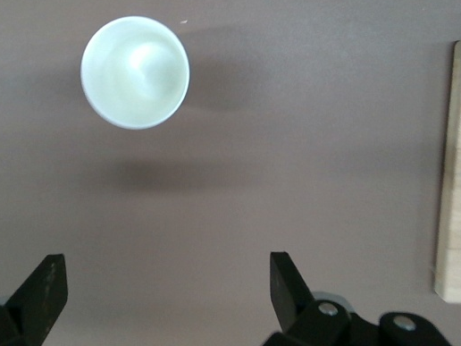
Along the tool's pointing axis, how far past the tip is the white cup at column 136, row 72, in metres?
0.169 metres
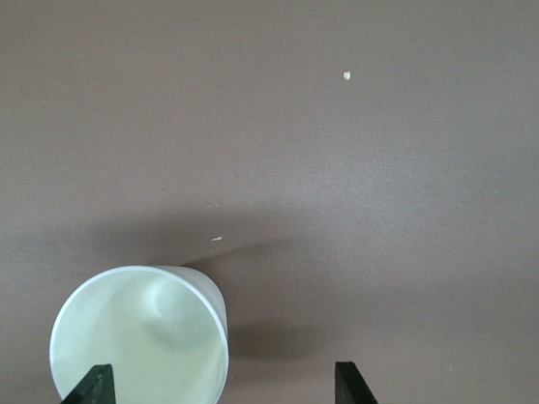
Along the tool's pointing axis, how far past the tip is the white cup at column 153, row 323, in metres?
0.074 metres
